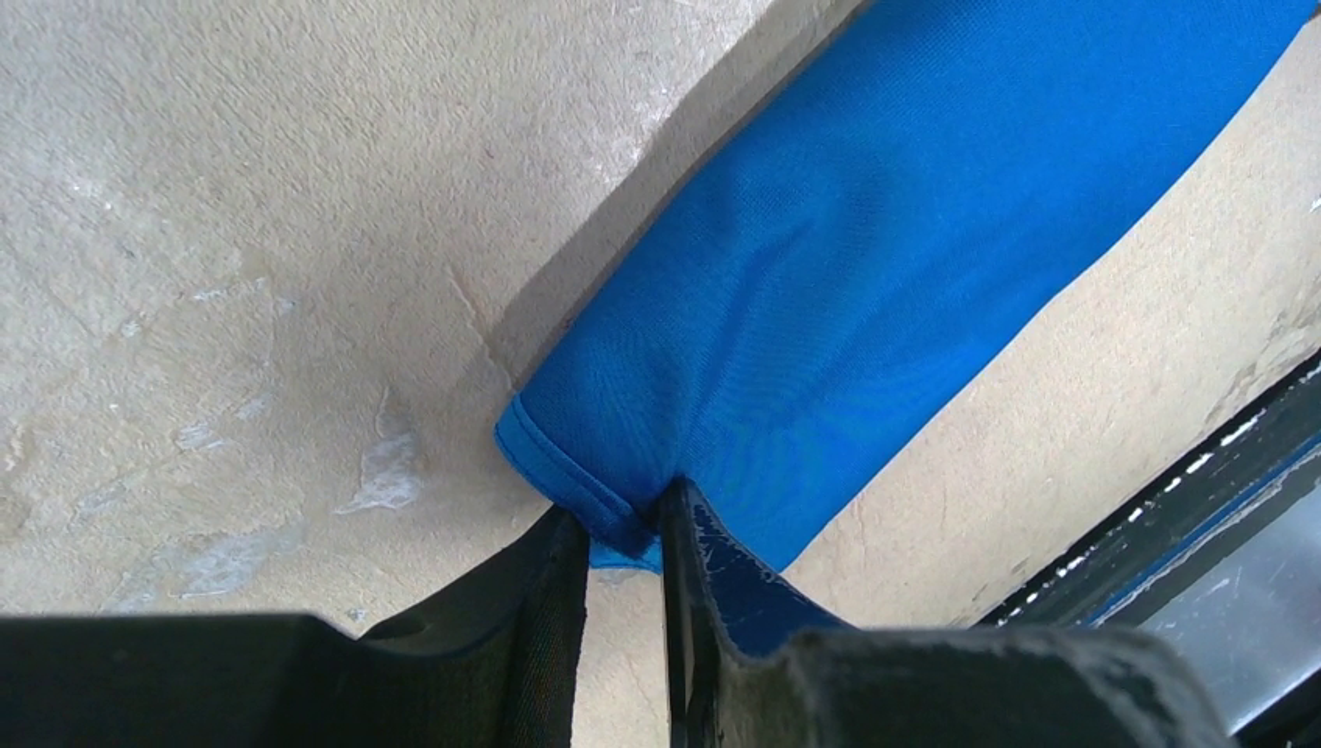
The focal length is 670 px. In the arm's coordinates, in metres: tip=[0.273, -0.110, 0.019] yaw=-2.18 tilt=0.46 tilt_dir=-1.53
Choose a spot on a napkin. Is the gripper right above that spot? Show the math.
Napkin: pixel (873, 265)
Where the gripper would land: (635, 493)
Gap right in the picture ≈ 0.047 m
Gap up in the picture ≈ 0.050 m
Picture right, in the arm's axes = (cos(yaw), sin(yaw)) = (cos(-2.18), sin(-2.18)) = (-0.572, -0.820)
Picture up, in the arm's axes = (-sin(yaw), cos(yaw)) = (0.820, -0.572)
Move = gap right * picture right + gap up * picture up = 0.047 * (-0.572, -0.820) + 0.050 * (0.820, -0.572) = (0.014, -0.067) m
Goal = tip + move = (0.273, -0.110) + (0.014, -0.067) = (0.287, -0.177) m
Length of the move = sqrt(0.014^2 + (-0.067)^2) = 0.068 m
Lined up (within 0.02 m)? 0.068 >= 0.02, so no
